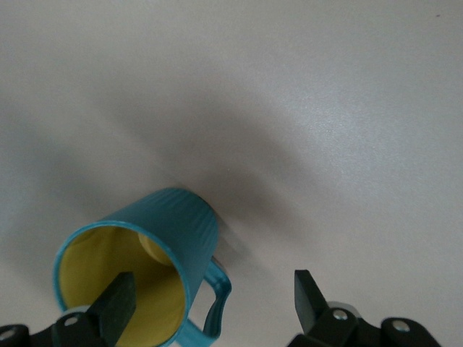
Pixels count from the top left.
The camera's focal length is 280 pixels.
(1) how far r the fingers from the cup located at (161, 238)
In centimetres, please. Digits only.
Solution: 3.9
